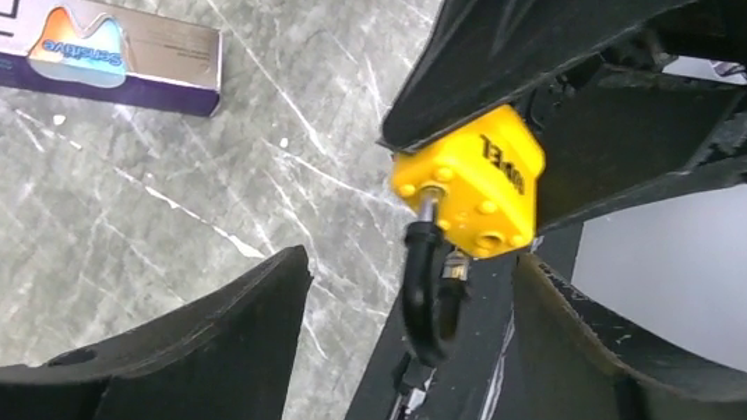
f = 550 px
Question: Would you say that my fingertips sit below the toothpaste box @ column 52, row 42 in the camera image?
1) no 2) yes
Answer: 2) yes

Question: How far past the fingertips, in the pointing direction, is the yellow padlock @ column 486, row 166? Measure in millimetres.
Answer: 18 millimetres.

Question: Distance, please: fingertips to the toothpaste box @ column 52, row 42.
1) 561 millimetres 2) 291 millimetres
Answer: 2) 291 millimetres

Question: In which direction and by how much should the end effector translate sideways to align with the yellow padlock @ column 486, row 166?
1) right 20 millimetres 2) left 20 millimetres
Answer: 1) right 20 millimetres

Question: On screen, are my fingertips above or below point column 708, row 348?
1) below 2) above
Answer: 2) above

